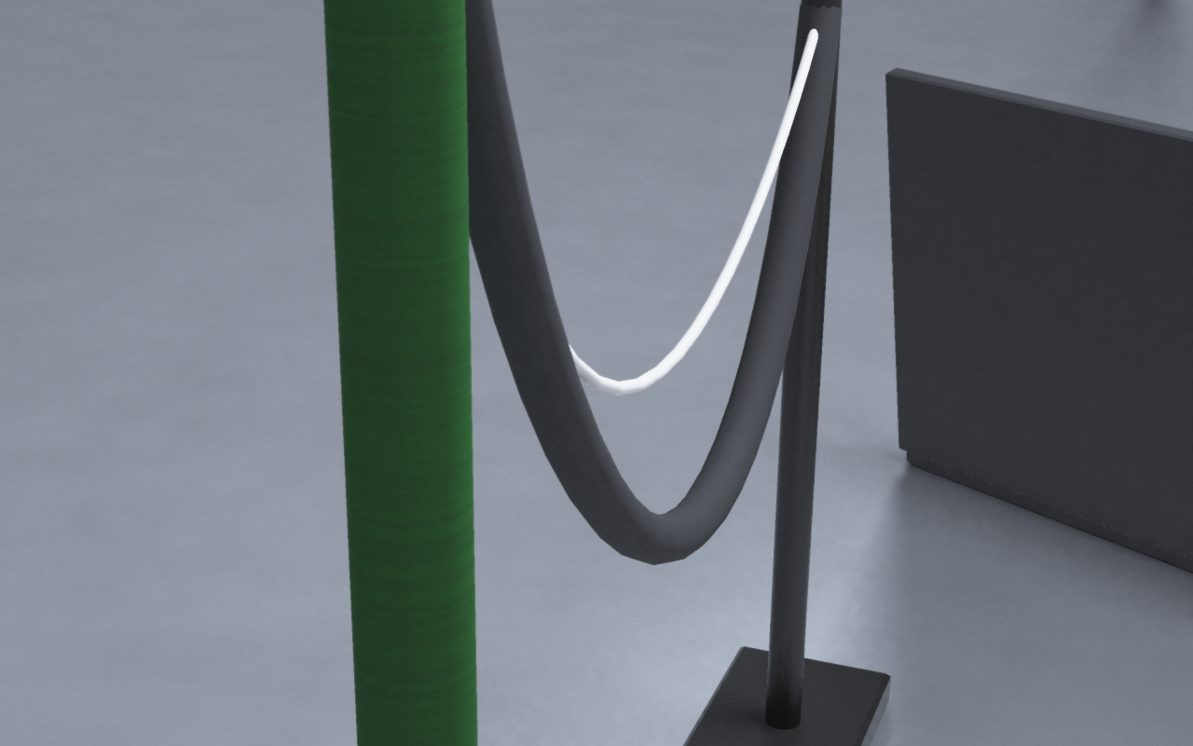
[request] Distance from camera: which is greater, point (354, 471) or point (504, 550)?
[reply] Point (504, 550)
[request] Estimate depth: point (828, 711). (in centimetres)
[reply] 71.2 cm
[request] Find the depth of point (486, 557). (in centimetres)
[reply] 85.5 cm
